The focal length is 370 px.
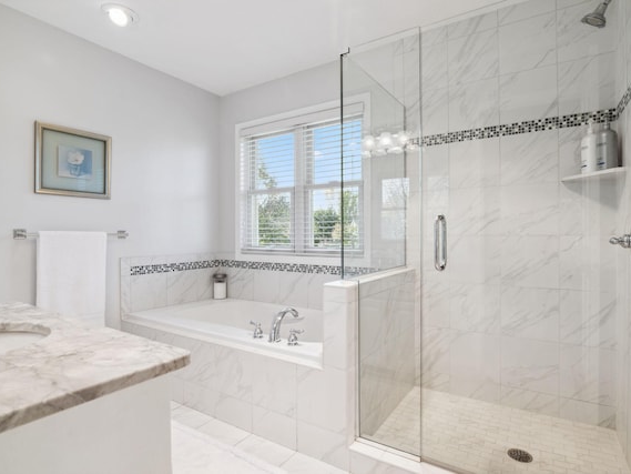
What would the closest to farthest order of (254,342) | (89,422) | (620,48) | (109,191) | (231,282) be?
(89,422) → (620,48) → (254,342) → (109,191) → (231,282)

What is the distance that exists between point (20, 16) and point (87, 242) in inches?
57.5

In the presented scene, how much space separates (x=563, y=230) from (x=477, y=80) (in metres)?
0.98

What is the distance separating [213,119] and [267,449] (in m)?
2.92

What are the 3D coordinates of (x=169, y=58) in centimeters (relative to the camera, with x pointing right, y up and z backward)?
(-115, 141, -292)

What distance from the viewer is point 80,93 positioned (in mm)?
2629

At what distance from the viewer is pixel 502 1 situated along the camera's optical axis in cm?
204

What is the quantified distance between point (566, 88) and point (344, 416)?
197 centimetres

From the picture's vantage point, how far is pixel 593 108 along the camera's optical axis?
172 centimetres

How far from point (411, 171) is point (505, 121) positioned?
1.89ft

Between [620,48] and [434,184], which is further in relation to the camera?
[434,184]

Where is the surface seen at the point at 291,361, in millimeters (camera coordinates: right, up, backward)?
(-130, -672, -1985)

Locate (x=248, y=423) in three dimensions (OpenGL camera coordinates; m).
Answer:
(-0.39, -1.09, -2.16)

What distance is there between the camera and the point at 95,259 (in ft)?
8.60

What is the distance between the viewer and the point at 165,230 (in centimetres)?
321

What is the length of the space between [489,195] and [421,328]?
2.98ft

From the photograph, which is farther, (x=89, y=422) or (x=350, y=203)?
(x=350, y=203)

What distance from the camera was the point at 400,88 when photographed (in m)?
2.17

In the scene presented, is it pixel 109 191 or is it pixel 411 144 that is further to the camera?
pixel 109 191

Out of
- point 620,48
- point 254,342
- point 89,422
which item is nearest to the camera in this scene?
point 89,422

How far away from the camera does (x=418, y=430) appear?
5.87 feet

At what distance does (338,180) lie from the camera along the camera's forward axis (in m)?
2.99

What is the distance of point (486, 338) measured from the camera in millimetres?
2142
